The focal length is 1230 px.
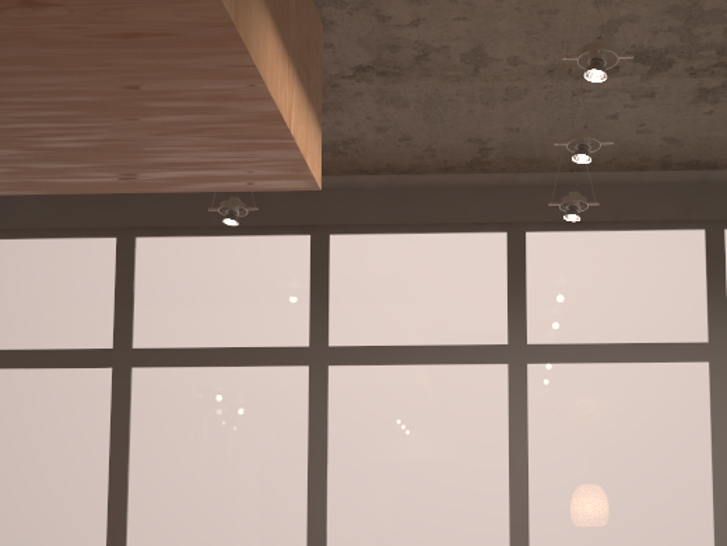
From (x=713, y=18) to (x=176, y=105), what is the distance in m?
2.22

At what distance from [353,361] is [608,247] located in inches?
56.8

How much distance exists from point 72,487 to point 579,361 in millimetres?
2667

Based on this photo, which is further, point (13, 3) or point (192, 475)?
point (192, 475)

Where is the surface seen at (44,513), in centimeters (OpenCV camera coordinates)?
(-162, 123, 635)

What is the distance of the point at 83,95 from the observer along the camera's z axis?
3.41m

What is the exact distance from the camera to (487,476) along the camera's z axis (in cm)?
612

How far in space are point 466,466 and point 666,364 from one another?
1.14m

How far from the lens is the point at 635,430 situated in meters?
6.08

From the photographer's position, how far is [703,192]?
628 cm

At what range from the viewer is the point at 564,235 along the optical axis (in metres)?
6.36

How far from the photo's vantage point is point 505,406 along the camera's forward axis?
6.19 m

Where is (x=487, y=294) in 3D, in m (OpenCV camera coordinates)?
(0.64, 0.11, 6.34)

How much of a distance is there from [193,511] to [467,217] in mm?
2050

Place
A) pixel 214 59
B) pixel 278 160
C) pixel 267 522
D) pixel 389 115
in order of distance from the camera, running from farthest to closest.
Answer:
pixel 267 522
pixel 389 115
pixel 278 160
pixel 214 59

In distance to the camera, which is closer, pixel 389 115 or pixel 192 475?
pixel 389 115

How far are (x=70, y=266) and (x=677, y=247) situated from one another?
10.3ft

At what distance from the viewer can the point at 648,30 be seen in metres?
4.75

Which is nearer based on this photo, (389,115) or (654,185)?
(389,115)

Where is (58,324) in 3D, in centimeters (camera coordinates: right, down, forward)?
(-158, 27, 657)

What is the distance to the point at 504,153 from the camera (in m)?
6.17

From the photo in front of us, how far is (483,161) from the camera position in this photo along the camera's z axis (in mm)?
6305

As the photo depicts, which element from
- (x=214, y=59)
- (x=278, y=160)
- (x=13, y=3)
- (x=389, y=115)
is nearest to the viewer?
(x=13, y=3)
